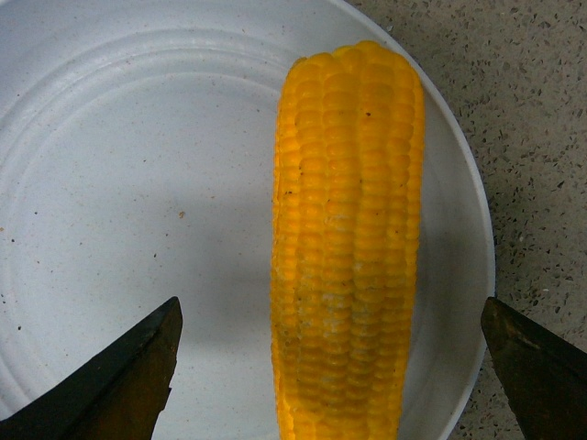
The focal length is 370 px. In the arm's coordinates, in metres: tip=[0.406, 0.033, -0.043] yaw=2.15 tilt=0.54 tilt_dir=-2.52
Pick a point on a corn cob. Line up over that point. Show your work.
Corn cob: at (348, 238)
Spot straight below the gripper: (322, 304)
Gap right in the image ≈ 0.007 m
Gap up in the image ≈ 0.018 m
Image right, in the arm's axes = (cos(yaw), sin(yaw)) = (cos(2.15), sin(2.15)) = (-0.547, 0.837)
Image up, in the arm's axes = (-sin(yaw), cos(yaw)) = (-0.837, -0.547)
Move = gap right × image right + gap up × image up = 0.007 × (-0.547, 0.837) + 0.018 × (-0.837, -0.547) = (-0.019, -0.004) m
New position = tip + move = (0.406, 0.033) + (-0.019, -0.004) = (0.387, 0.029) m
Length of the move = √((-0.019)² + (-0.004)²) = 0.019 m
Lined up already (within 0.02 m)? 0.019 < 0.02, so yes
